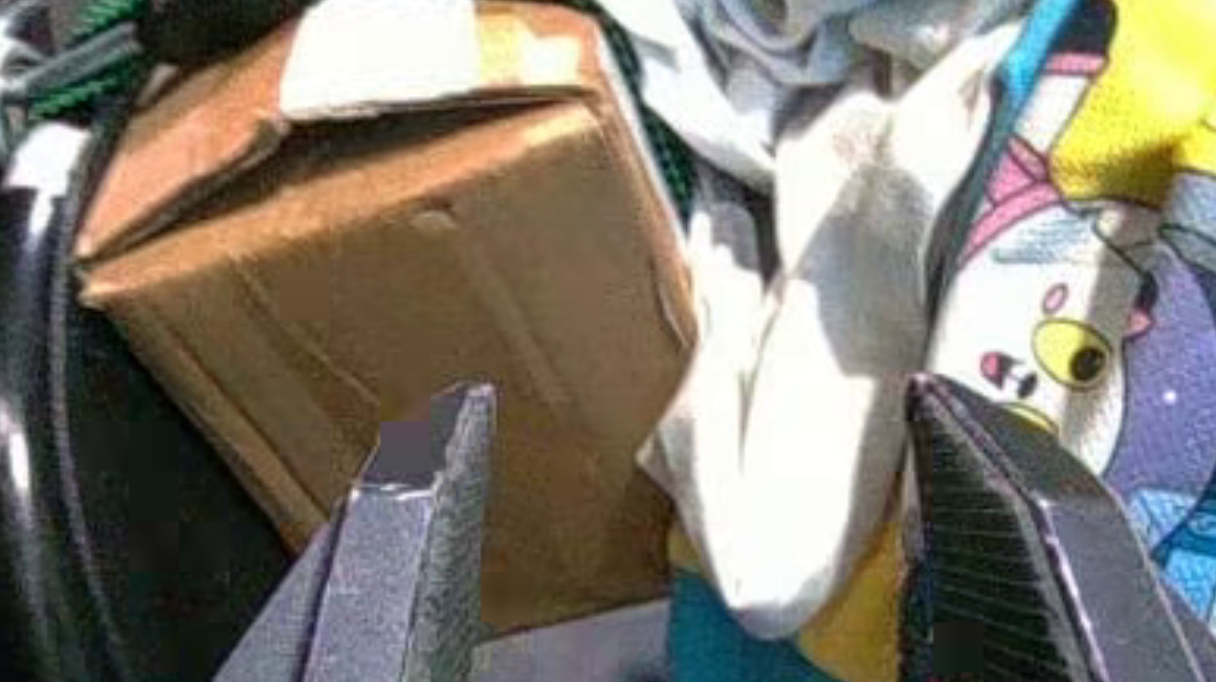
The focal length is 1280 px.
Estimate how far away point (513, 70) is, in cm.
23.5
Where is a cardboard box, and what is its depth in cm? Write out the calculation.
Position in the image: (394, 205)
Opposite edges: (82, 271), (692, 334)
Size in pixels = sqrt((692 - 82)^2 + (334 - 271)^2) = 613 px
Real size: about 12.0 cm
Distance = focal length * real size / size in pixels = 1280 * 12.0 / 613 = 25.1 cm
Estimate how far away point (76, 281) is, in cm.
24.8
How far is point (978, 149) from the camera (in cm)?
21.4
